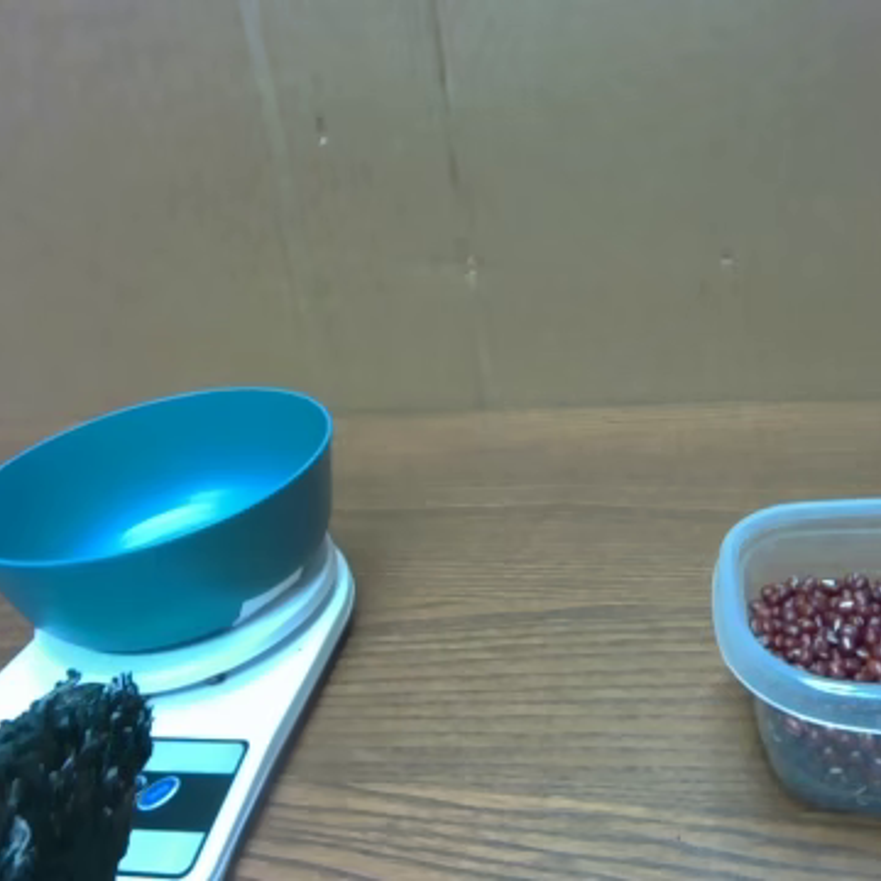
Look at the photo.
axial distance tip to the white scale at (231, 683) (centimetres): 20
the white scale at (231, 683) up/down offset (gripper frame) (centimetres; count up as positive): -17
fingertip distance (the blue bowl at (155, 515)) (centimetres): 40
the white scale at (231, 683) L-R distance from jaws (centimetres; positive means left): 13
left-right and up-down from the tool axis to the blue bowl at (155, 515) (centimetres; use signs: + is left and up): (21, -15)
